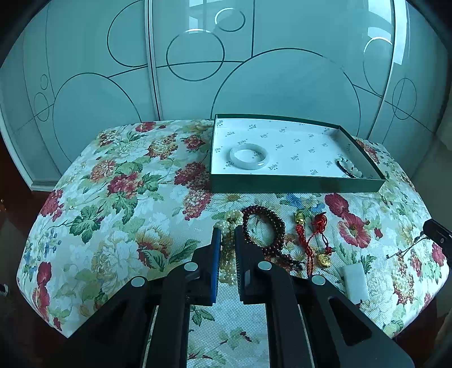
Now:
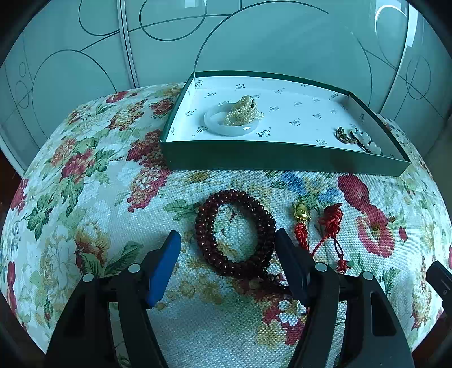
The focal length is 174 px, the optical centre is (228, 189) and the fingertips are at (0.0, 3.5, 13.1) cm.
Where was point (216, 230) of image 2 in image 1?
[248, 230]
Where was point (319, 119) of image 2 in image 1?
[313, 153]
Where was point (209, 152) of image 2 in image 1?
[239, 182]
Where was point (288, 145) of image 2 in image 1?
[290, 178]
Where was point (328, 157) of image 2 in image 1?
[318, 183]
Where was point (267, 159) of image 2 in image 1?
[277, 186]
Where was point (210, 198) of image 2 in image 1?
[243, 211]
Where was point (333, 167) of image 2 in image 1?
[322, 189]
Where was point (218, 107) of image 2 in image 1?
[239, 147]
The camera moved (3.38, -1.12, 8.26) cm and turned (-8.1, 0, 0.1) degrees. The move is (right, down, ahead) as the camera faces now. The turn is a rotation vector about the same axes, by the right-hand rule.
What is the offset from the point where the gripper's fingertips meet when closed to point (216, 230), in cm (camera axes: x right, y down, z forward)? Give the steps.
Match in image 1: (248, 230)
Lens distortion: small
Corrected for the turn = (248, 230) rotated by (8.1, 0, -0.1) degrees = (248, 205)
Parallax in x = 248 - 216 = 32 px
Pixels from centre = 248 - 228 = 20 px
Depth = (focal length · move right - pixels from centre · move ahead) / parallax = (174 · 3.38 - 20 · 8.26) / 32 = (588.12 - 165.2) / 32 = 422.92 / 32 = 13.2 cm
Right of the camera = (x - centre x) · depth / focal length = (216 - 228) · 13.2 / 174 = -0.9 cm
Down from the camera = (y - centre y) · depth / focal length = (230 - 189) · 13.2 / 174 = 3.1 cm
From the fingertips = (right, down, depth) - fingertips = (-0.9, 3.1, 13.2) - (0.0, 3.5, 13.1) = (-0.9, -0.4, 0.1) cm
Between the fingers? yes
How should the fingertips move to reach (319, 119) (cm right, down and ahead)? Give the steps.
Match in image 1: (313, 153)
Lens distortion: too large to triangulate
Depth ≈ 23.0 cm
Right of the camera ≈ 14.3 cm
Down from the camera ≈ -10.9 cm
From the fingertips = (right, down, depth) - fingertips = (14.3, -10.9, 23.0) - (0.0, 3.5, 13.1) = (14.3, -14.4, 9.9) cm
Between the fingers? no
